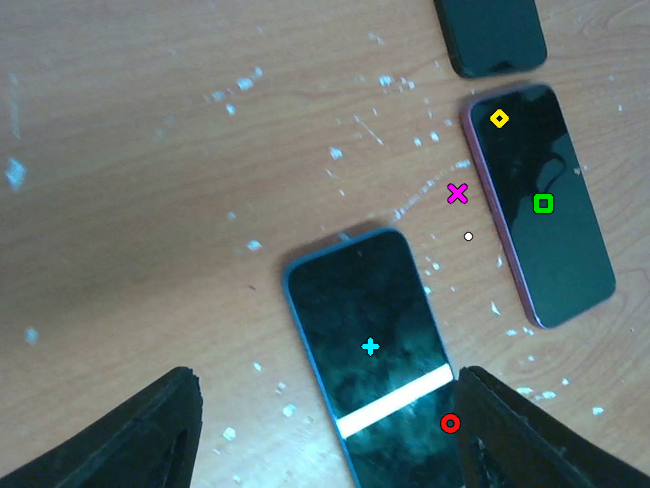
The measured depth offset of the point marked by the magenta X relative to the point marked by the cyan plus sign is 1.3 inches.
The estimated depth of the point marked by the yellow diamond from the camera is 9.5 inches.
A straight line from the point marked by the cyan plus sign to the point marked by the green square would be 5.7 inches long.
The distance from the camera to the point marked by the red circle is 8.5 inches.
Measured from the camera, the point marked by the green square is 9.7 inches away.
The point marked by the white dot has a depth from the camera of 9.3 inches.
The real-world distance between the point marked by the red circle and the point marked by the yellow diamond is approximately 7.1 inches.
